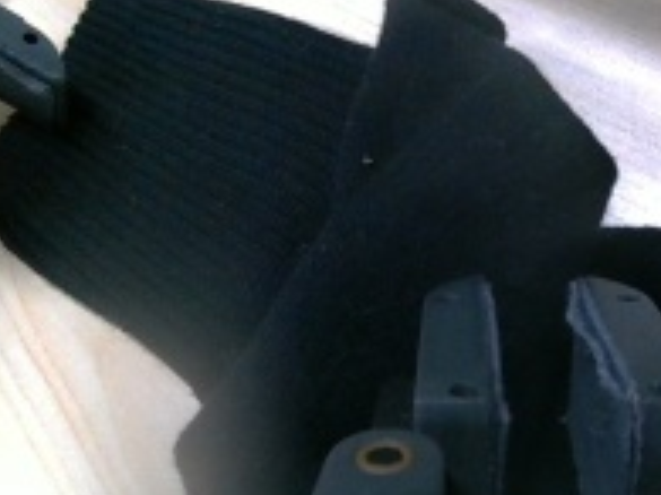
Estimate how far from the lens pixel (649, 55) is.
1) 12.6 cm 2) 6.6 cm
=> 1)
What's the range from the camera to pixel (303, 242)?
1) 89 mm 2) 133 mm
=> 2)
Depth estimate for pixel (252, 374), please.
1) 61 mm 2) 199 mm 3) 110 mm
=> 3)
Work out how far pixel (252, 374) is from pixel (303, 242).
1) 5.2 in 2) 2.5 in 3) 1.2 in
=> 3)
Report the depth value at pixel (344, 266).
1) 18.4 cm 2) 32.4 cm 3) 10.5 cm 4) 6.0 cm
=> 3)
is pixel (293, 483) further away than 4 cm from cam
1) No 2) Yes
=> 2)
